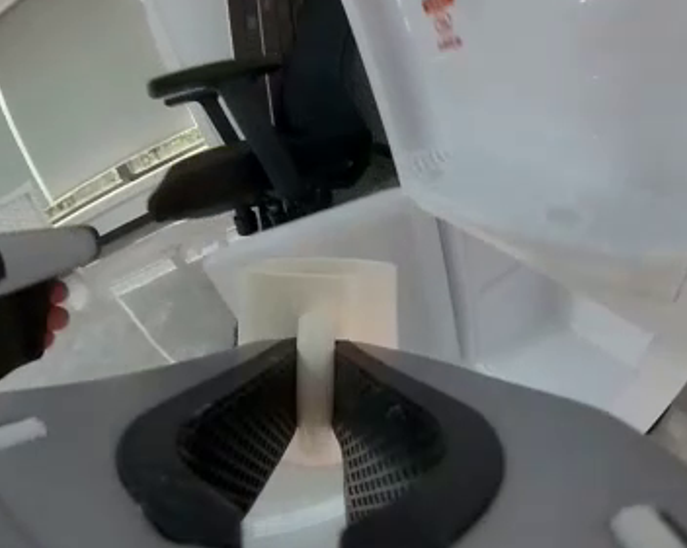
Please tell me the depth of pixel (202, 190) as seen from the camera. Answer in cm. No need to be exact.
Estimated at 53 cm.

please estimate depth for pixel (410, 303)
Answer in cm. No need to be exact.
41 cm from the camera.

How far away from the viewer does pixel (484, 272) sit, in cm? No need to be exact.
40 cm.

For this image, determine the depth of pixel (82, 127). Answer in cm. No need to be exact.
166 cm.

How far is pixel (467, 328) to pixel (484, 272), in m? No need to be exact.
Straight line: 0.10 m.

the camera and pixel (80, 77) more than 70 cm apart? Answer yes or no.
yes

